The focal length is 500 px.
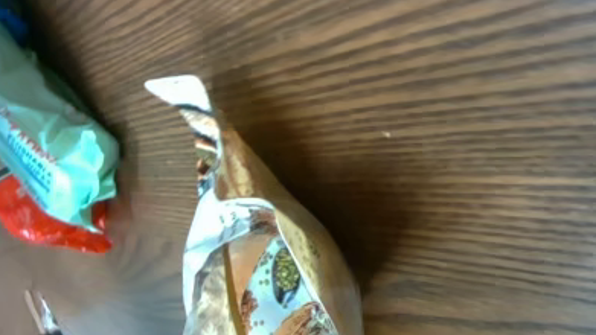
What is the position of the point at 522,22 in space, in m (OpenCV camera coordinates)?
(0.045, -0.029, 0.096)

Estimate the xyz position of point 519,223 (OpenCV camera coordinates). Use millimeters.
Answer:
(53, 13, 113)

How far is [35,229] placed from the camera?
311mm

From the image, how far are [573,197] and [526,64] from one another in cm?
3.0

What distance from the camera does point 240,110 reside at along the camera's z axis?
18.4 centimetres

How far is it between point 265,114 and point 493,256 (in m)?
0.089

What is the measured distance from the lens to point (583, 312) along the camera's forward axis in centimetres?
10.9

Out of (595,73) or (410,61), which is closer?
(595,73)

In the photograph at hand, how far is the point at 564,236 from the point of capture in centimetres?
10.6

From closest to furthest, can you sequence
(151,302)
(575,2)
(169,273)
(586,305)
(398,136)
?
(575,2)
(586,305)
(398,136)
(169,273)
(151,302)

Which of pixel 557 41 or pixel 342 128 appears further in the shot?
pixel 342 128

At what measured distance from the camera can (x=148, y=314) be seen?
1.272 ft

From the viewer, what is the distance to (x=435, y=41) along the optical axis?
0.369 feet

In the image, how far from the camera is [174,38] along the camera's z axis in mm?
199

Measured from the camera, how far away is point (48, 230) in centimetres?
30.9

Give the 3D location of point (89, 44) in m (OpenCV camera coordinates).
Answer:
(-0.106, -0.063, 0.266)

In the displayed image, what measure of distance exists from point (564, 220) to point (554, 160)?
0.046 feet

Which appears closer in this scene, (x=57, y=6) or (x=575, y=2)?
(x=575, y=2)

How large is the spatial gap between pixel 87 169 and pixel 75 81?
0.069m

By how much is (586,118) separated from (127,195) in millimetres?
274

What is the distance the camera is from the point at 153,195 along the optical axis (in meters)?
0.281

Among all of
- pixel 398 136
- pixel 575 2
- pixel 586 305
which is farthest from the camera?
pixel 398 136

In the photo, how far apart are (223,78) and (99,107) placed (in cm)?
13.4
